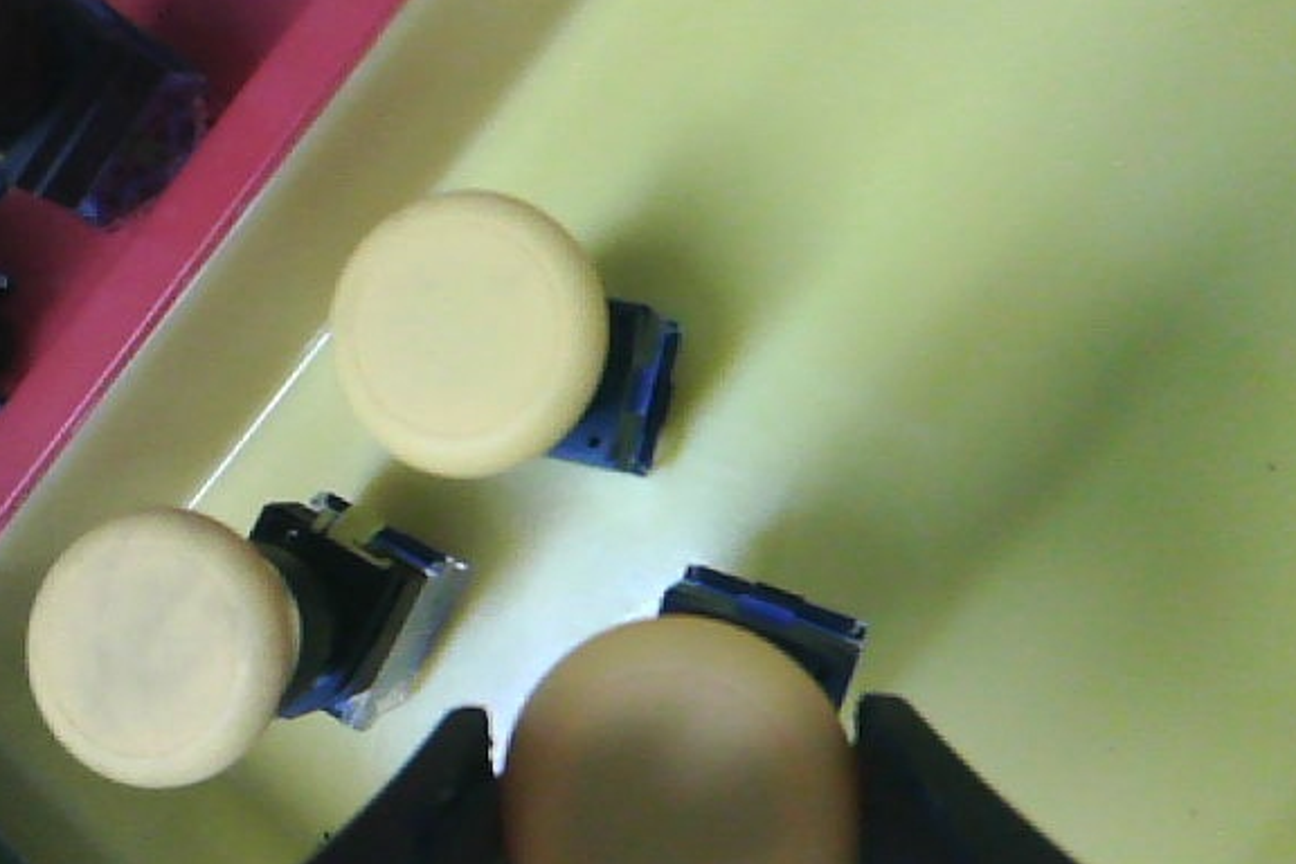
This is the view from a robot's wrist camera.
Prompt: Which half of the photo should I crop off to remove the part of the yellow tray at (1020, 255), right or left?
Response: right

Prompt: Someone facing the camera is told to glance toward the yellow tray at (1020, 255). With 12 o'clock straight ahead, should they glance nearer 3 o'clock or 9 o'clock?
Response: 9 o'clock

